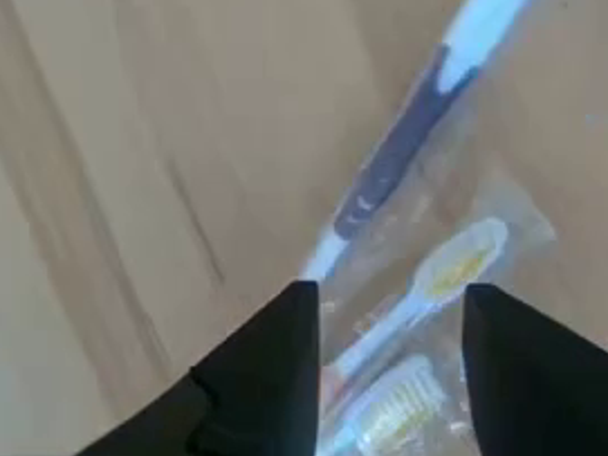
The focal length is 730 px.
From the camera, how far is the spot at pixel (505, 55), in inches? 7.9
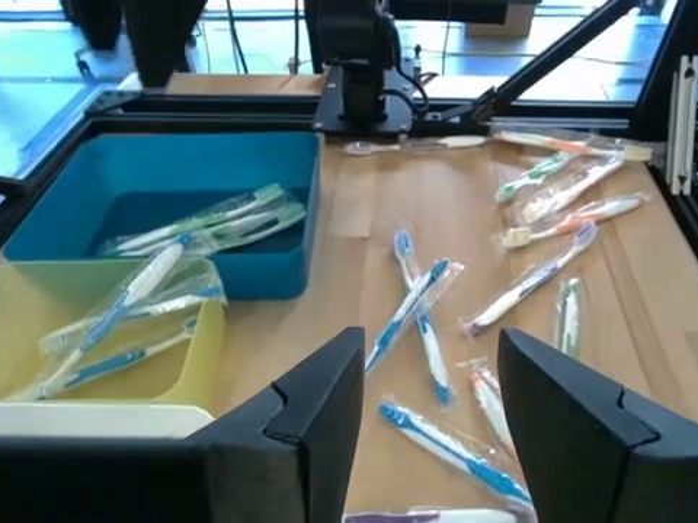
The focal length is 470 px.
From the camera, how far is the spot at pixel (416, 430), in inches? 13.3
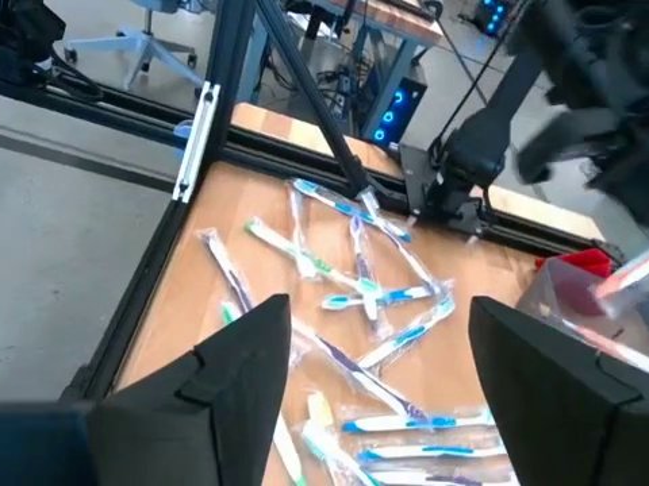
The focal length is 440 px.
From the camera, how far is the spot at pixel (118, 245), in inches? 58.6
